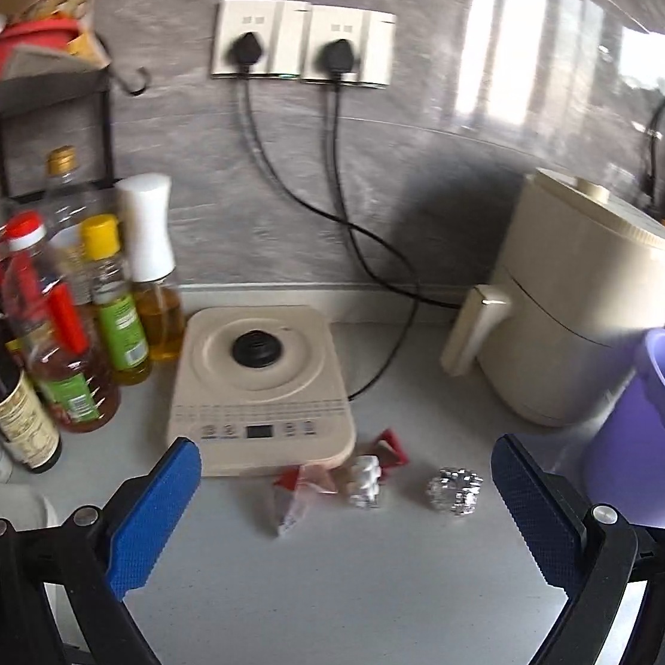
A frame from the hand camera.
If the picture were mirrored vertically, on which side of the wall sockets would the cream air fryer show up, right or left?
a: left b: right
b
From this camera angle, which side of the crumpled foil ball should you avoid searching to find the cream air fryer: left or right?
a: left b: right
a
